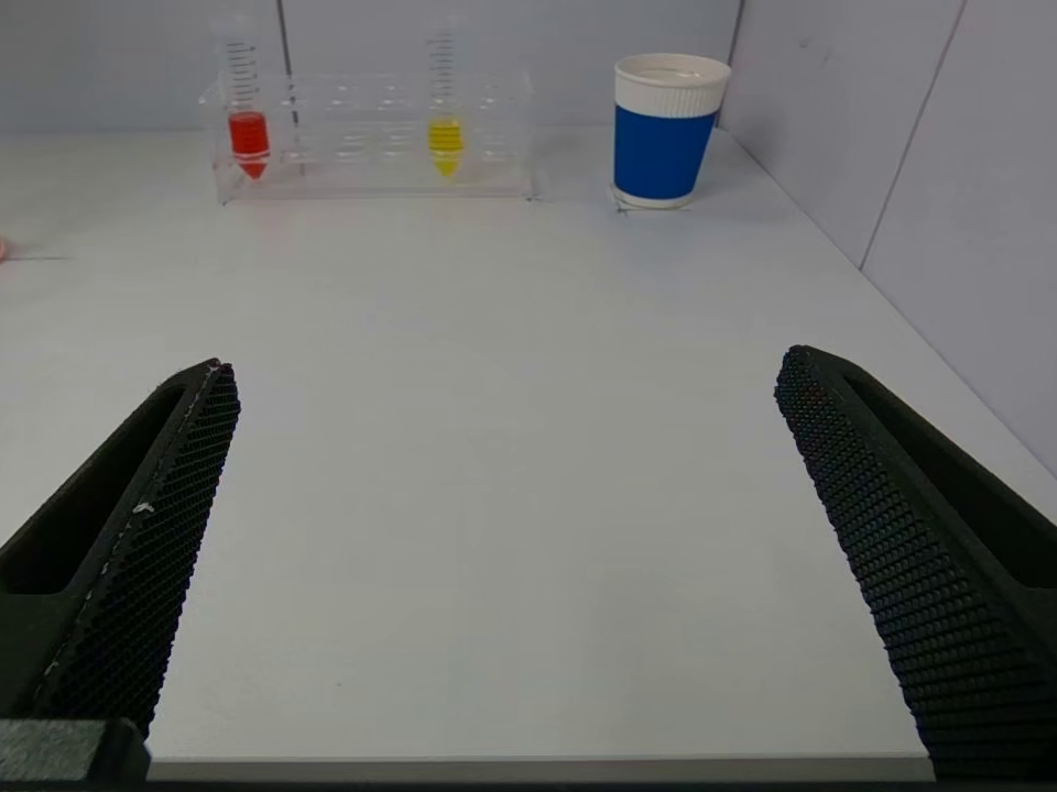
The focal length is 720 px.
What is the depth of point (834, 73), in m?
0.472
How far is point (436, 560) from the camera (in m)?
0.268
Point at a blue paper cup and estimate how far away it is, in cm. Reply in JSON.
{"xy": [669, 86], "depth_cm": 45.5}
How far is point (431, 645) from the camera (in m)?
0.239
